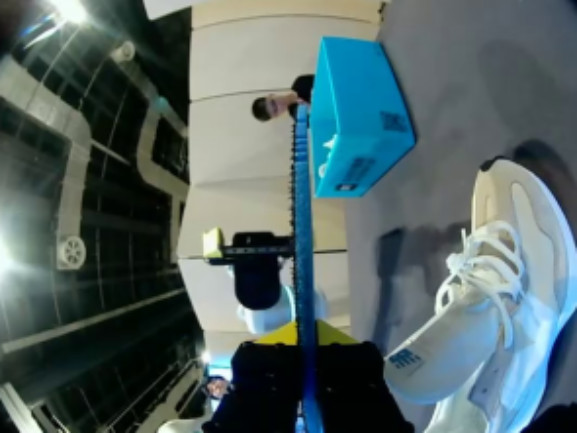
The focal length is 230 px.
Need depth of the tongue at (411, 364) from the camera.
Somewhere near 3.8 in.

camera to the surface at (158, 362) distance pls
Roughly 174.4 in from the viewpoint.

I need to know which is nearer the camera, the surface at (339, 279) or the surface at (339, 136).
The surface at (339, 136) is closer to the camera.

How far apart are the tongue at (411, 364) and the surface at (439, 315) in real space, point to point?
Approximately 2.0 in.

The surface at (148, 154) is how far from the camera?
Depth: 184.9 in.

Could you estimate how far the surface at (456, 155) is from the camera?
9.2 in, roughly.

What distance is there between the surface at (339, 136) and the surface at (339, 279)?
Just about 57.8 in.

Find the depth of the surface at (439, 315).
Around 5.0 in.

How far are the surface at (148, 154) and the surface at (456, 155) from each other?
Straight line: 236.0 in.

